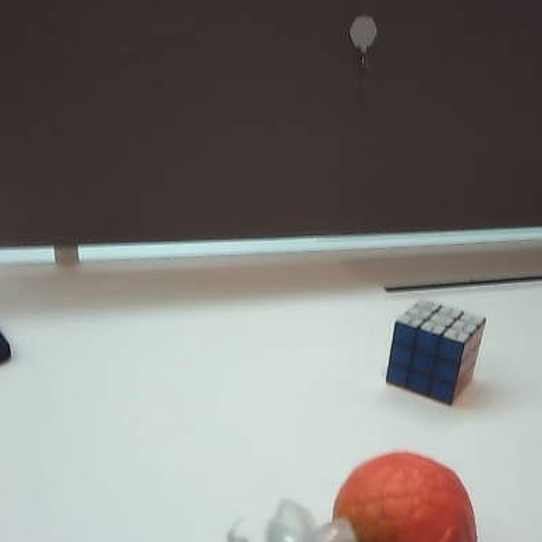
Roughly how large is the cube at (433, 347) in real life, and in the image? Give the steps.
Actual span ~ 7.3 cm
Edge pixels: (422, 394), (444, 307)
Span in the image = sqrt((444 - 422)**2 + (394 - 307)**2) = 90 px
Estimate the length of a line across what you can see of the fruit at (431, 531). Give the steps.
Actual span ~ 5.8 cm
Edge pixels: (354, 531), (475, 531)
Span in the image = 475 - 354 = 121 px
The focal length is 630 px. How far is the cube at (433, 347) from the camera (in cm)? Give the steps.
Distance from the camera = focal length * actual span / span in the image = 630 * 7.3 / 90 = 51.1 cm
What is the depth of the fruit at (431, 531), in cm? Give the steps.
Distance from the camera = focal length * actual span / span in the image = 630 * 5.8 / 121 = 30.2 cm
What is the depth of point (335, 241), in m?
0.827
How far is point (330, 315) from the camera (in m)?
0.624
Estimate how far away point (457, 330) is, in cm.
48.6
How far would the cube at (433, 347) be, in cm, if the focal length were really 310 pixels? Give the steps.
Distance from the camera = focal length * actual span / span in the image = 310 * 7.3 / 90 = 25.1 cm
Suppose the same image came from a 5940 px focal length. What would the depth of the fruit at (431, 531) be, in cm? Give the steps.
Distance from the camera = focal length * actual span / span in the image = 5940 * 5.8 / 121 = 284.7 cm
